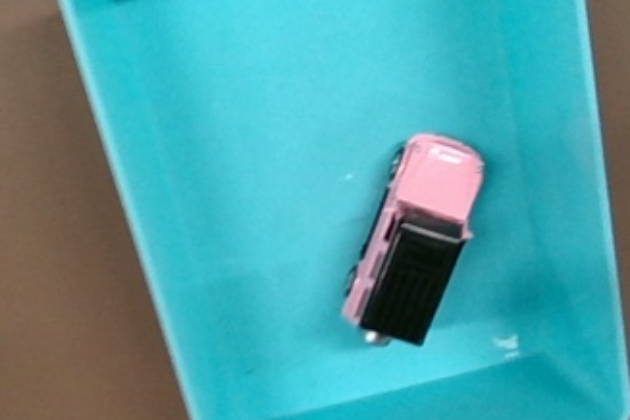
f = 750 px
The car: which way does the turquoise bin at (280, 26) have to move to get there, right or left? Answer in JSON.
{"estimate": "right"}
From what you can see, is the car too wide to fit between fingers opened to 4 inches? Answer in JSON.
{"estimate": false}
For reaching the turquoise bin at (280, 26), does the car go up or down in the picture? Answer in JSON.
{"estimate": "up"}
